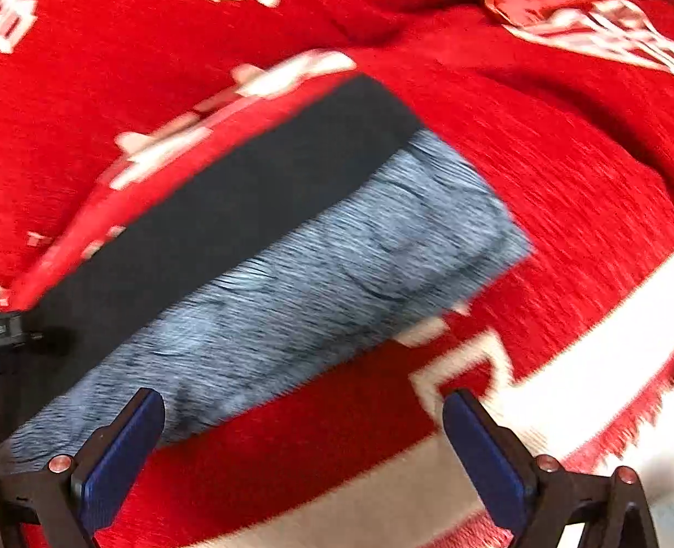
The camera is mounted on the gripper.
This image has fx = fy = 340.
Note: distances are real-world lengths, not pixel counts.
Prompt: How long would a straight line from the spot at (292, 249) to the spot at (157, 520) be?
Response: 5.3 in

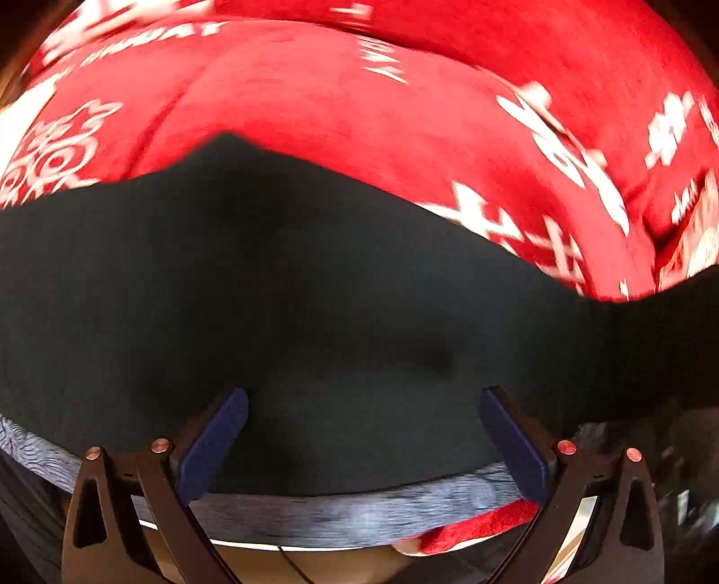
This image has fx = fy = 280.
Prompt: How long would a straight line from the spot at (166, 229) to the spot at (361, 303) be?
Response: 3.9 in

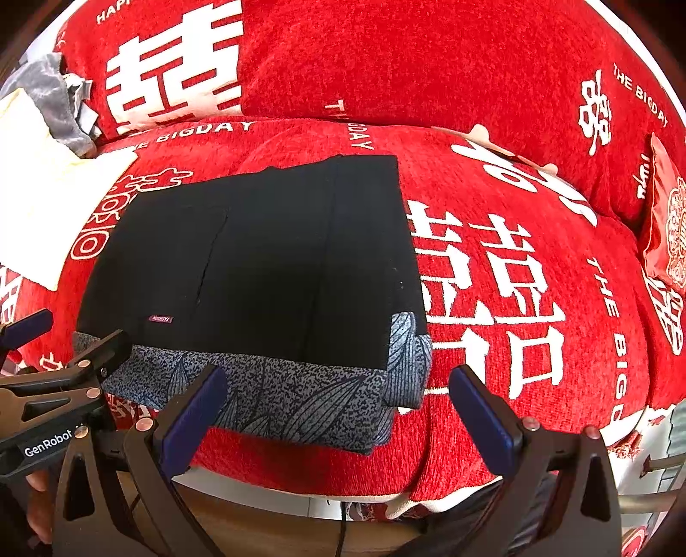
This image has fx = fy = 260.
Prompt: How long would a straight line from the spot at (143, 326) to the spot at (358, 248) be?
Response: 6.1 in

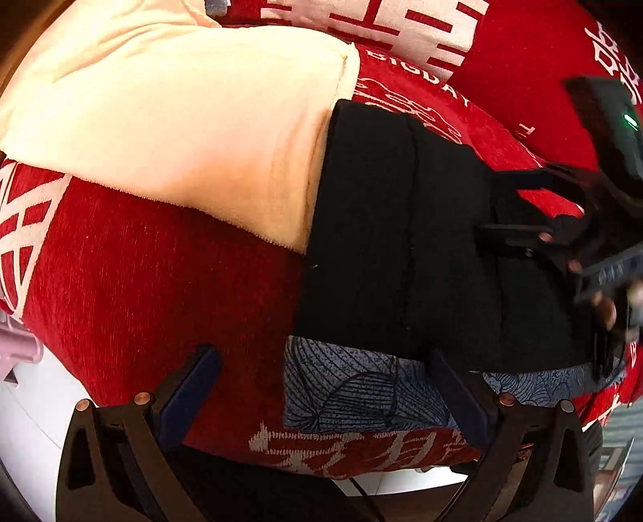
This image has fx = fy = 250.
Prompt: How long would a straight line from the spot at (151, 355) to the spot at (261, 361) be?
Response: 2.1 in

